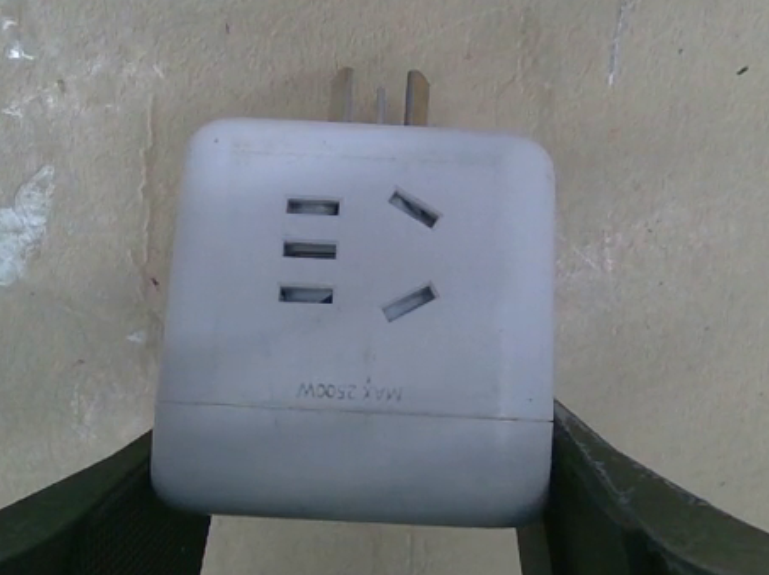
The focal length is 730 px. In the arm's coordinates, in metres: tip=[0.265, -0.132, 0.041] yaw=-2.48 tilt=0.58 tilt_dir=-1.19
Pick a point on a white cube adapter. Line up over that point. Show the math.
White cube adapter: at (357, 402)
Spot straight below the gripper: (358, 345)
Offset right in the picture ≈ -0.008 m
Offset up in the picture ≈ 0.022 m (measured in the arm's xy plane; from this camera angle, the point appears below the landing spot)
Picture right, in the arm's axes = (cos(yaw), sin(yaw)) = (cos(-2.48), sin(-2.48)) = (-0.789, -0.614)
Picture up, in the arm's axes = (-sin(yaw), cos(yaw)) = (0.614, -0.789)
Move = offset right * picture right + offset up * picture up = -0.008 * (-0.789, -0.614) + 0.022 * (0.614, -0.789) = (0.020, -0.012) m
Target = tip + move = (0.265, -0.132) + (0.020, -0.012) = (0.285, -0.144) m
Distance to move = sqrt(0.020^2 + (-0.012)^2) = 0.023 m
Lined up before the move (within 0.02 m)? 0.023 >= 0.02, so no
